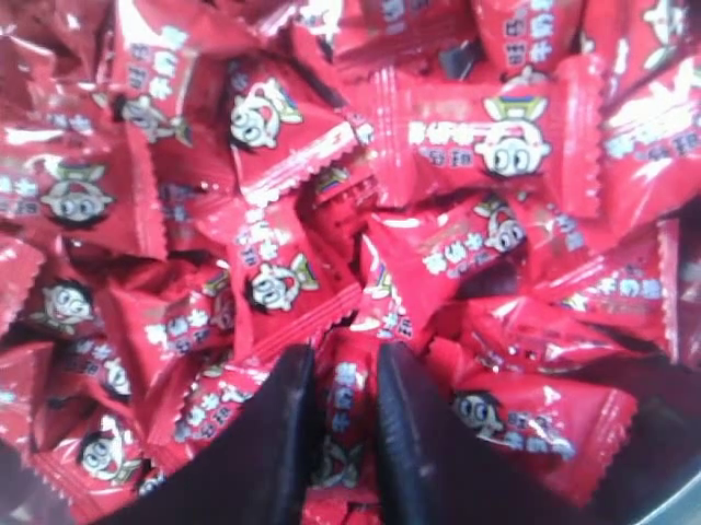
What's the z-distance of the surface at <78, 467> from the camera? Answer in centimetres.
14.2
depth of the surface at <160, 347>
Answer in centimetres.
12.5
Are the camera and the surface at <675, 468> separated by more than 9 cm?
Yes.
